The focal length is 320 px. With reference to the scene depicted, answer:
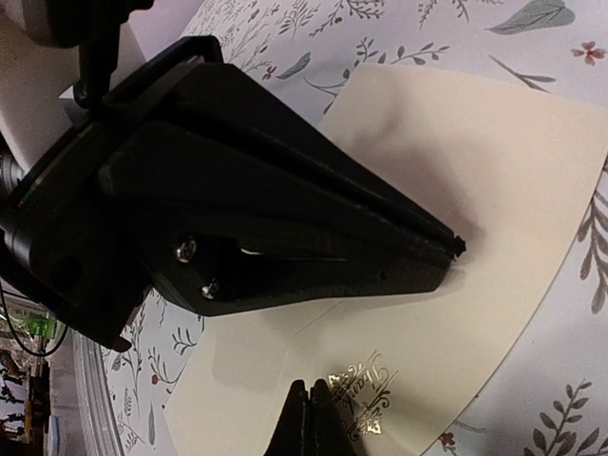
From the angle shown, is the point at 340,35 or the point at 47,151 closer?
the point at 47,151

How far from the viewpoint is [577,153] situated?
64 mm

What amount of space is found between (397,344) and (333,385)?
0.085 ft

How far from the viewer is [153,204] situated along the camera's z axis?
0.059 metres

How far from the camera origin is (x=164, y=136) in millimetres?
64

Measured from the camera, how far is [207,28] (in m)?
0.391

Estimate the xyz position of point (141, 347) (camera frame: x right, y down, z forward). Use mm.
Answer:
(-122, 90, 208)

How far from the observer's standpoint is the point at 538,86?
0.248 ft

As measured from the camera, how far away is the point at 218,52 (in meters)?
0.103

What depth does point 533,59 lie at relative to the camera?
78mm

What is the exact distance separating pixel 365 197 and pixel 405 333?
0.042 meters

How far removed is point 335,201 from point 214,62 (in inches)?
3.00

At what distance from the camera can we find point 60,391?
0.474m

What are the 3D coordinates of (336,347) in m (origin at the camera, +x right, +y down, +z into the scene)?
(0.010, 0.039, 0.100)

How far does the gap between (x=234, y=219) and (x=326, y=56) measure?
0.131m

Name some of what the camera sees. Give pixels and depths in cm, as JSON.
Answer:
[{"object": "small gold emblem", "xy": [366, 394], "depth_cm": 8.7}]

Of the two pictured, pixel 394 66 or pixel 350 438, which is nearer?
pixel 350 438
